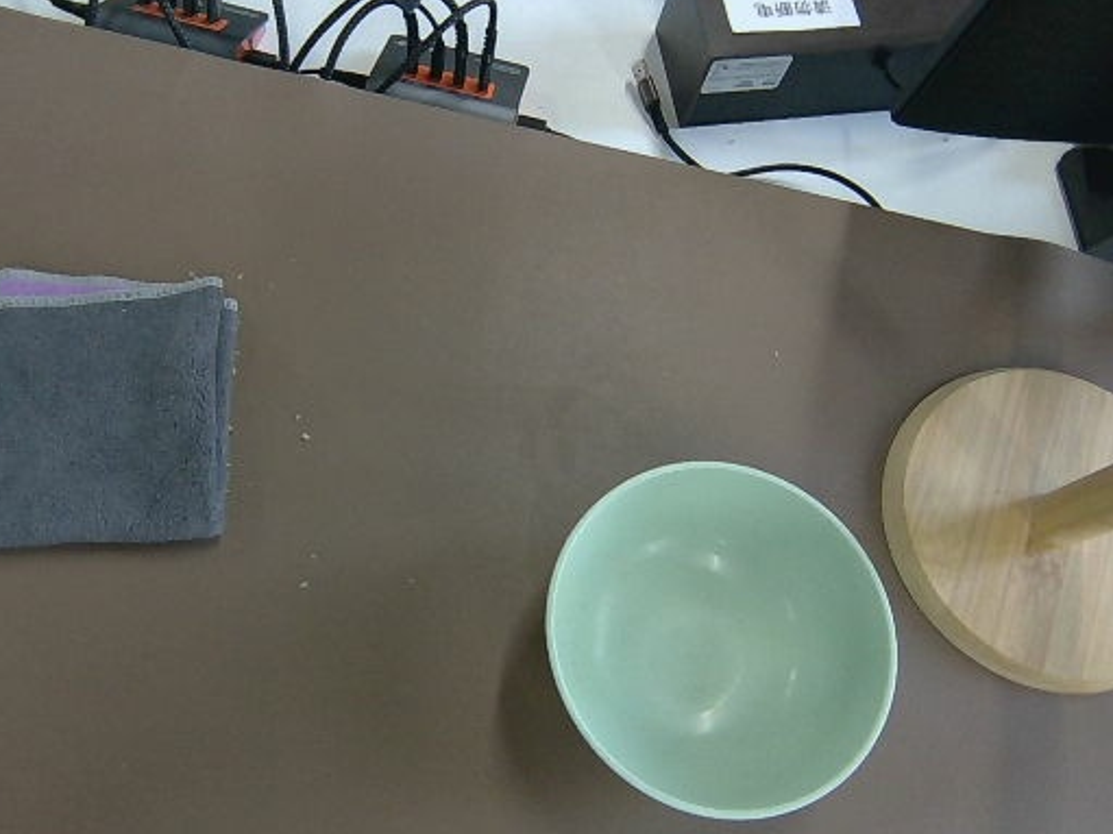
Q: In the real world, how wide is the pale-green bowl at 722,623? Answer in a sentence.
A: The breadth of the pale-green bowl at 722,623 is about 0.132 m.
